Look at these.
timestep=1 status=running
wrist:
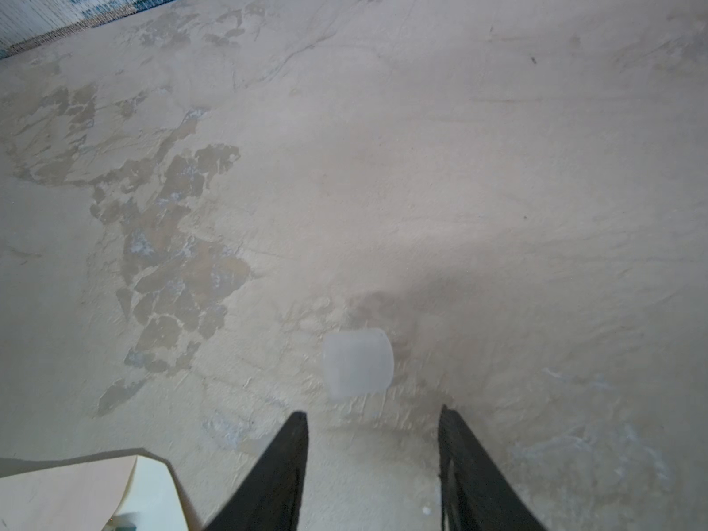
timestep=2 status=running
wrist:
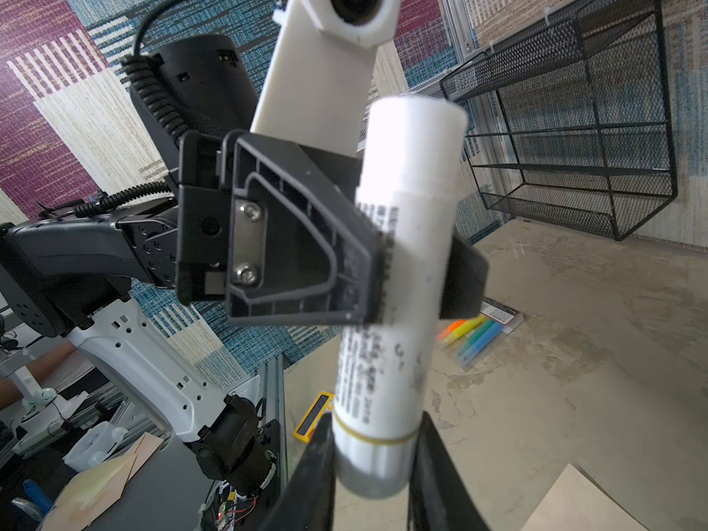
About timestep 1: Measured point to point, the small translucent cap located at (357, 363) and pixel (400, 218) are 75 mm apart.
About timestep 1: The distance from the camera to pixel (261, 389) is 159 mm.
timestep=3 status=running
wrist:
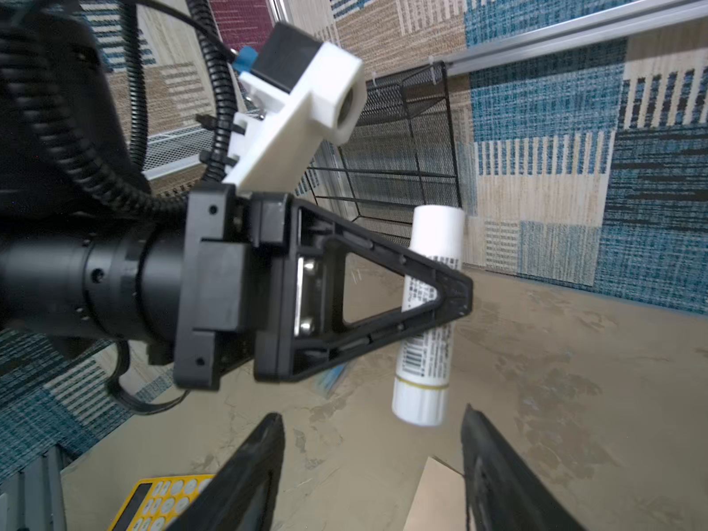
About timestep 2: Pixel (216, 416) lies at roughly 444 mm from the camera.
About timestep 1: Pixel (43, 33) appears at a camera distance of 373 mm.
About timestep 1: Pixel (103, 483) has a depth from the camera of 168 mm.
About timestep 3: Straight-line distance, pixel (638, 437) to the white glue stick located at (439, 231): 384 mm.
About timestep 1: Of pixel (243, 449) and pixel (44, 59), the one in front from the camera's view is pixel (243, 449).
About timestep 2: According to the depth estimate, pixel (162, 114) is 168 mm from the camera.
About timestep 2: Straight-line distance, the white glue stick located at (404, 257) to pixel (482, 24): 792 mm.
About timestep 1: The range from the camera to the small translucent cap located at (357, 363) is 148 mm.
